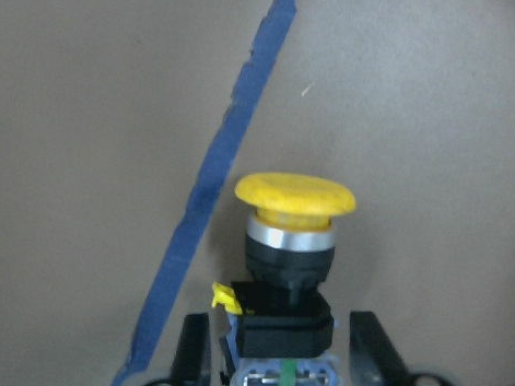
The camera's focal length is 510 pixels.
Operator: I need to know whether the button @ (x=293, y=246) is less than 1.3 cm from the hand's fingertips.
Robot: No.
